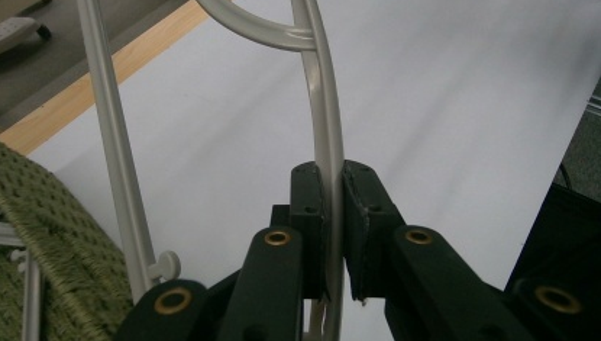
(1) Let me check the distance from the surface at (x=445, y=106) to the surface at (x=374, y=76).
Solution: 3.6 inches
(2) Let me check the distance from the surface at (x=303, y=155) to the surface at (x=462, y=186).
Solution: 6.4 inches
(3) Let me check the distance from the surface at (x=546, y=157) to the surface at (x=48, y=79).
Solution: 69.3 inches
(4) Out of the surface at (x=432, y=289) and the surface at (x=374, y=76), which is closer in?
Solution: the surface at (x=432, y=289)
(5) In this image, which is closer: the surface at (x=462, y=186) or the surface at (x=48, y=79)?
Solution: the surface at (x=462, y=186)
